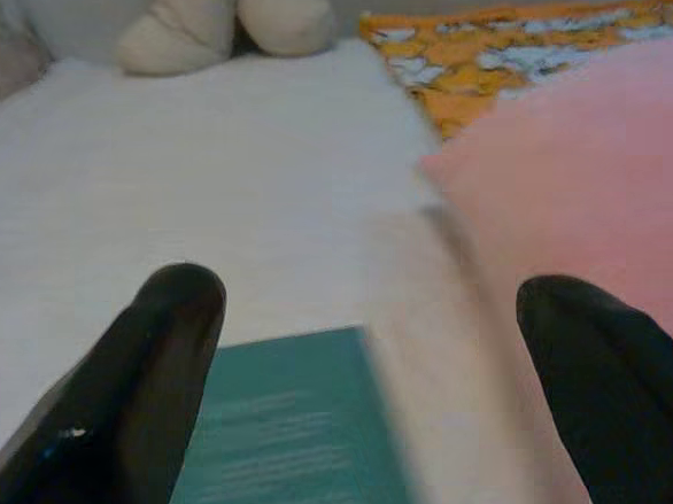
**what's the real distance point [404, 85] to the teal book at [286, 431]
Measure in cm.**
65.4 cm or so.

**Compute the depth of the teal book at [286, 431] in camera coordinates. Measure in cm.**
I'd say 27.3 cm.

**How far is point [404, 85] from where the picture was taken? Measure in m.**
It's roughly 0.781 m from the lens.

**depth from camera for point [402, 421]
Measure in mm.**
About 274 mm from the camera.

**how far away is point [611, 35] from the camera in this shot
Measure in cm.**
It's 88.3 cm away.

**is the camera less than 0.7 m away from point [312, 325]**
Yes

